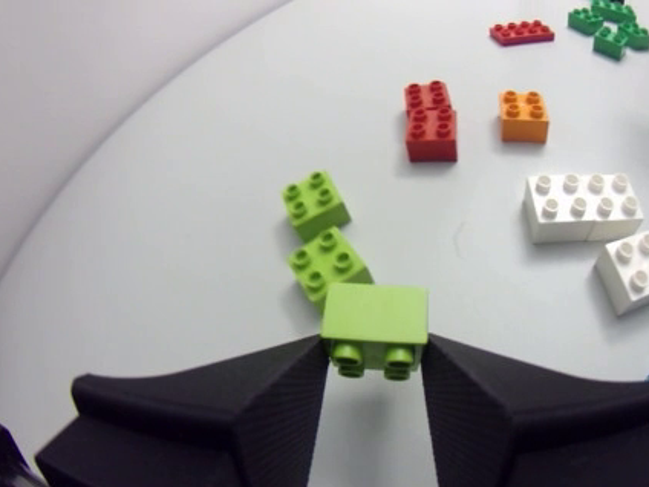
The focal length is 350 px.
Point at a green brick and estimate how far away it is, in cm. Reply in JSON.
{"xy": [375, 316], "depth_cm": 10.3}
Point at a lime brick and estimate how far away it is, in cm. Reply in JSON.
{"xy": [314, 201], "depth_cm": 19.5}
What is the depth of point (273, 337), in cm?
17.6
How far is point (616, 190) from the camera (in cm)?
15.2
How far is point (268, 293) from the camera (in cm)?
19.2
